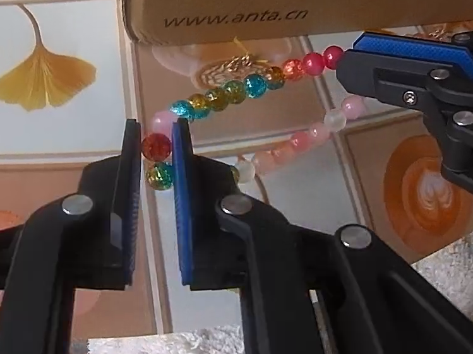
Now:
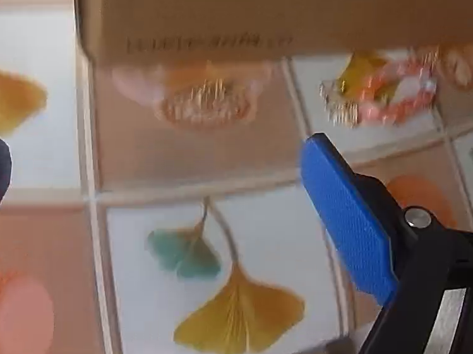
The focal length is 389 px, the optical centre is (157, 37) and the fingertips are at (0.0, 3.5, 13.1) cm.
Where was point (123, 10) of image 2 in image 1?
out of view
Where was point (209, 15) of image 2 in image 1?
out of view
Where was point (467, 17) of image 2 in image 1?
out of view
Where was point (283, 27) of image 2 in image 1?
[298, 4]
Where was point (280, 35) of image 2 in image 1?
[295, 11]
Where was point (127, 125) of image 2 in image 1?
[167, 93]
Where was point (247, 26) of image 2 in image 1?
[267, 4]
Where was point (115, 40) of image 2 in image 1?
[154, 16]
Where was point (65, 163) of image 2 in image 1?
[114, 127]
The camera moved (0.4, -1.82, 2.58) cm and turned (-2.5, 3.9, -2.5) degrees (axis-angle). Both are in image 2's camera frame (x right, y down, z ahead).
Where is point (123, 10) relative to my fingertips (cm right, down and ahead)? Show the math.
Match in image 1: out of view, so can't triangulate
Estimated depth ≈ 13.7 cm
Right of the camera = (x - centre x) × depth / focal length = (123 - 157) × 13.7 / 389 = -1.2 cm
Down from the camera = (y - centre y) × depth / focal length = (10 - 37) × 13.7 / 389 = -1.0 cm
From the fingertips = (right, down, depth) - fingertips = (-1.2, -1.0, 13.7) - (0.0, 3.5, 13.1) = (-1.2, -4.5, 0.6) cm
Between the fingers? no
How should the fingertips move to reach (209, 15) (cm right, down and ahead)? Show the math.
Match in image 1: out of view, so can't triangulate
Estimated depth ≈ 14.6 cm
Right of the camera = (x - centre x) × depth / focal length = (209 - 157) × 14.6 / 389 = 2.0 cm
Down from the camera = (y - centre y) × depth / focal length = (15 - 37) × 14.6 / 389 = -0.8 cm
From the fingertips = (right, down, depth) - fingertips = (2.0, -0.8, 14.6) - (0.0, 3.5, 13.1) = (2.0, -4.3, 1.5) cm
Between the fingers? no
